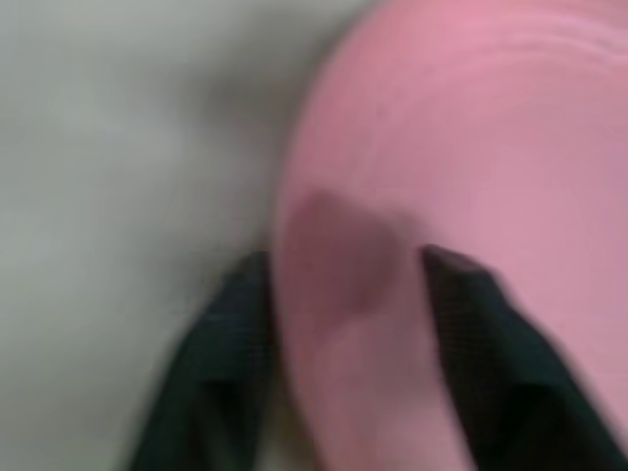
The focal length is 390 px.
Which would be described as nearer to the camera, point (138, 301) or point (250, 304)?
point (250, 304)

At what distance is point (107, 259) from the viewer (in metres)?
0.103

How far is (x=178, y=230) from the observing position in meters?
0.107

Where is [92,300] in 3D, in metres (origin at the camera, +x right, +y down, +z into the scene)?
(-0.056, 0.017, 0.100)

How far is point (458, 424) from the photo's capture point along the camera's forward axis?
78mm

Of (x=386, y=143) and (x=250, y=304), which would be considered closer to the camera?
(x=250, y=304)

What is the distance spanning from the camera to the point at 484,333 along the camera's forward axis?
0.068 meters

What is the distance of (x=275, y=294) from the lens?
88mm

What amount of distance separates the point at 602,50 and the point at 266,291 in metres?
0.149

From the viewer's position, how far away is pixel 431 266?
3.49 inches

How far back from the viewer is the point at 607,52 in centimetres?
13.8

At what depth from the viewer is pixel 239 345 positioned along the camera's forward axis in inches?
2.61

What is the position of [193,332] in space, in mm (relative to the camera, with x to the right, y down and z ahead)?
(-20, 17, 68)

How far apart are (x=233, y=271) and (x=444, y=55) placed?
0.303 feet

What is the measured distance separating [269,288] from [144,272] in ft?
0.131

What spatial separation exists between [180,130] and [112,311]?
55 mm

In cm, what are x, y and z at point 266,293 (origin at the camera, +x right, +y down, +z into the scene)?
(-0.9, 1.2, 8.2)

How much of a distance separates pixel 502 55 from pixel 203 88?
0.098 m

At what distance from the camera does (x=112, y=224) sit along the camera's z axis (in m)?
0.106
